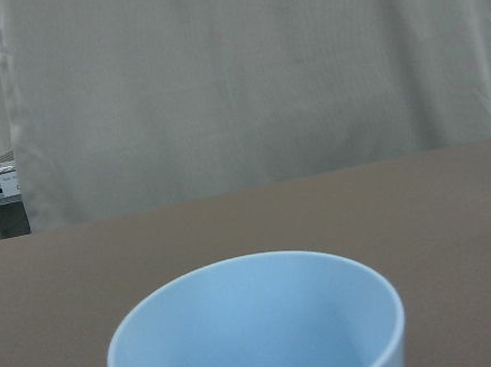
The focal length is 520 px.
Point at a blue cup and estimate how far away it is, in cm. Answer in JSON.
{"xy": [271, 329], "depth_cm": 18.9}
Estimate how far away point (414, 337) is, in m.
0.25
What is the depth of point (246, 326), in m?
0.19
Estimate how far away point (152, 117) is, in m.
1.09
